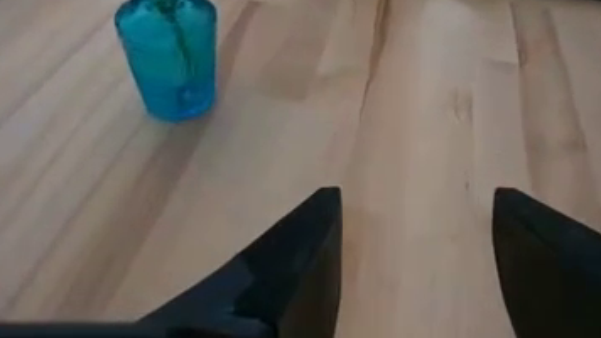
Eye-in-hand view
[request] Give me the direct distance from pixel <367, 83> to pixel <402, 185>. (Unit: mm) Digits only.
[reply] 122
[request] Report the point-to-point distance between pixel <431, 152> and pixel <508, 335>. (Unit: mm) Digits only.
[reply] 152
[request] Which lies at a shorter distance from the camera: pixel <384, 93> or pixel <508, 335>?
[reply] pixel <508, 335>
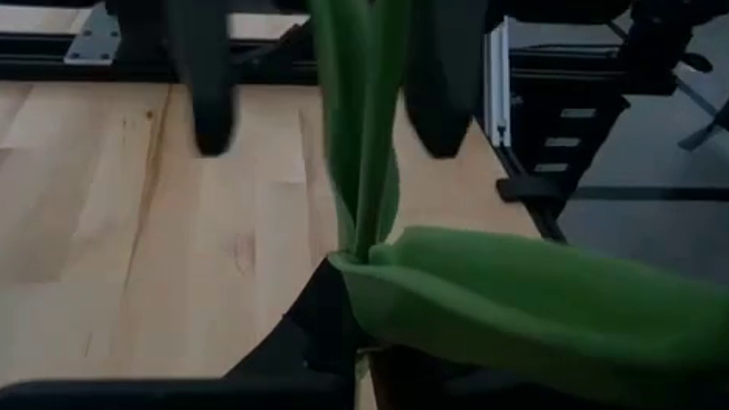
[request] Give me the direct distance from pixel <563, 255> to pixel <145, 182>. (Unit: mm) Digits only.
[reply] 417
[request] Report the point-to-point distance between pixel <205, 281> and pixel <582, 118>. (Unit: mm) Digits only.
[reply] 522
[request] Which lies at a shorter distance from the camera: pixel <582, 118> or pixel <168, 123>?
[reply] pixel <168, 123>
